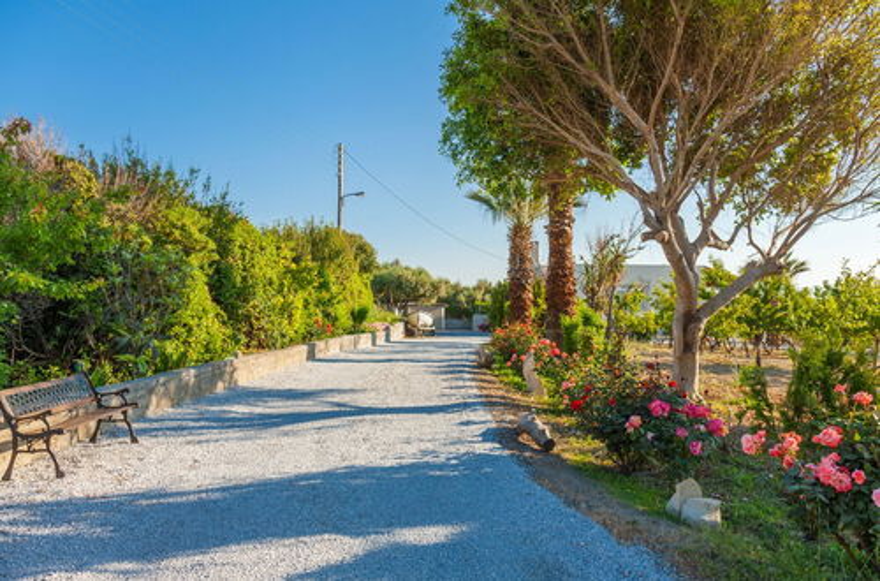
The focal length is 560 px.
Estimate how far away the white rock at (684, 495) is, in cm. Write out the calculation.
Opposite edges: (666, 509), (699, 483)
Actual span ≈ 33.1 cm
Apparent span = sqrt((699 - 666)^2 + (509 - 483)^2) = 42 px
Depth = focal length * actual span / apparent span = 560 * 33.1 / 42 = 441.3 cm
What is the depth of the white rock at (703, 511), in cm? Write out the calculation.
Opposite edges: (681, 511), (721, 511)
Actual span ≈ 30.5 cm
Apparent span = 721 - 681 = 40 px
Depth = focal length * actual span / apparent span = 560 * 30.5 / 40 = 427.0 cm
